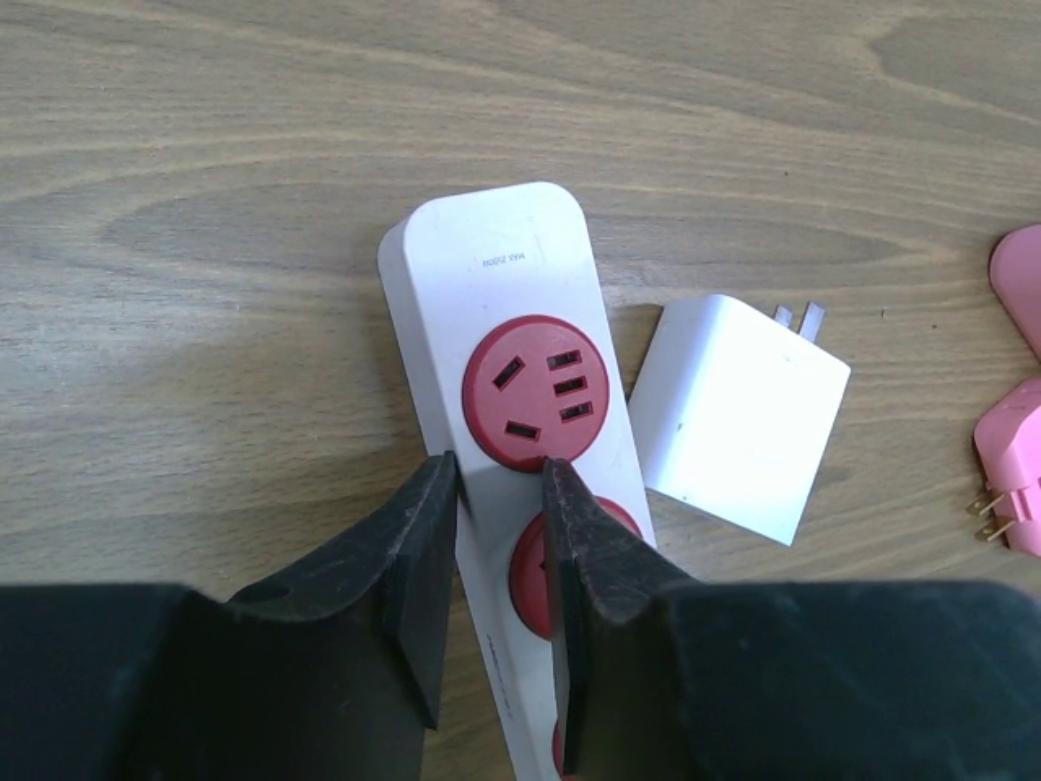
**Subtracting the camera distance of the brass prong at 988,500 from that of the white adapter block at 736,399, is the result negative or positive?**
Negative

**A hand sweeping in sideways from the left side of the frame would come level with which one first, the brass prong or the white adapter block at 736,399?**
The white adapter block

**Is a rightward move in the image the correct choice for getting from the brass prong to the white adapter block at 736,399?**
No

**In the OpenGL convention, where the camera looks down the negative z axis, which object has a z value nearer to zero, the brass prong or the white adapter block at 736,399?**
The white adapter block

